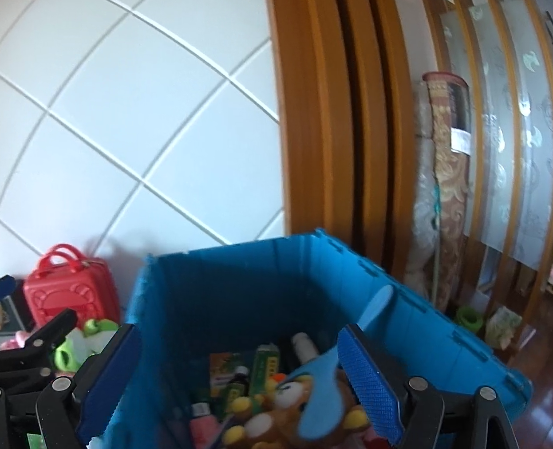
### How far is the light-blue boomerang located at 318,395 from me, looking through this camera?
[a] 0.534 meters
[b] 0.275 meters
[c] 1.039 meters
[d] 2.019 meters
[b]

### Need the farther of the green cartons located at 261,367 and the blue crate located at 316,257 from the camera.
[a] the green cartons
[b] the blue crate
[b]

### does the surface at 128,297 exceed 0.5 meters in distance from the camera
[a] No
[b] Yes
[b]

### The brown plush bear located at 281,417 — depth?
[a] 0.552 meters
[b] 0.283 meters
[b]

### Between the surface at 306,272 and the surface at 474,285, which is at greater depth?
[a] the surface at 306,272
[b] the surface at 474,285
[b]

